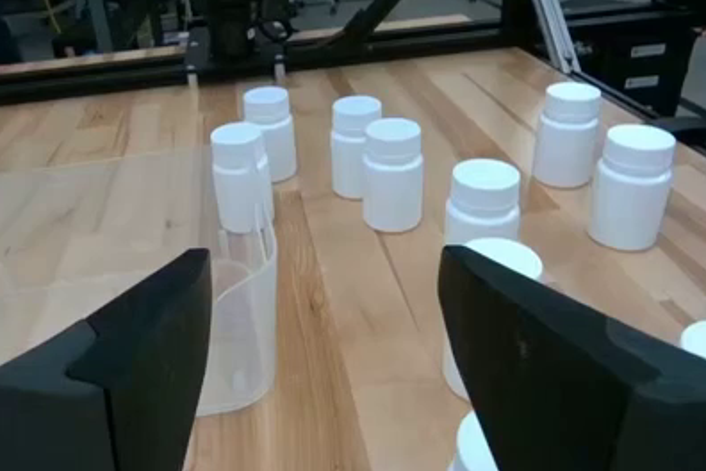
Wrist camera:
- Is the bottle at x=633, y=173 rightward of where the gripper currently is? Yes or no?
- yes
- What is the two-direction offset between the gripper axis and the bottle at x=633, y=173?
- right 19.6 cm; down 5.9 cm
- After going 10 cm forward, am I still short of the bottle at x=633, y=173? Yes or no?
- yes
